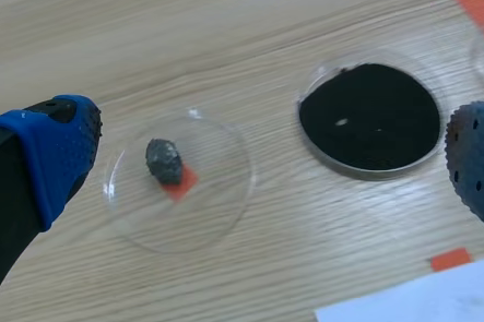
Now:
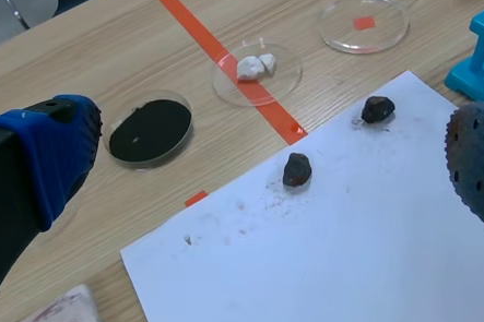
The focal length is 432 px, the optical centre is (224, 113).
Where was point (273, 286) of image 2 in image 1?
out of view
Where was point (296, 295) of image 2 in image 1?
out of view
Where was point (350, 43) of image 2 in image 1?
out of view
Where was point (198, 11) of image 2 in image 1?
out of view
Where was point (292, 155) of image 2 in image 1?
out of view
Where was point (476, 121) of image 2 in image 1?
on the gripper
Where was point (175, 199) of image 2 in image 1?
[412, 248]
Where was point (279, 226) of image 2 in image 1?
out of view
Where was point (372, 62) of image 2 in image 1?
out of view
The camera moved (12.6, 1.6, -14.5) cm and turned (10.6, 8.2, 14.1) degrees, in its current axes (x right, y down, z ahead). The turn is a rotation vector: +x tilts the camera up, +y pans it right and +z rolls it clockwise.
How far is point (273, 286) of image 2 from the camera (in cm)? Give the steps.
Match in image 1: out of view, so can't triangulate
Estimated depth ≈ 29.9 cm
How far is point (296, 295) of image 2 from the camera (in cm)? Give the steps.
Match in image 1: out of view, so can't triangulate
Estimated depth ≈ 29.2 cm
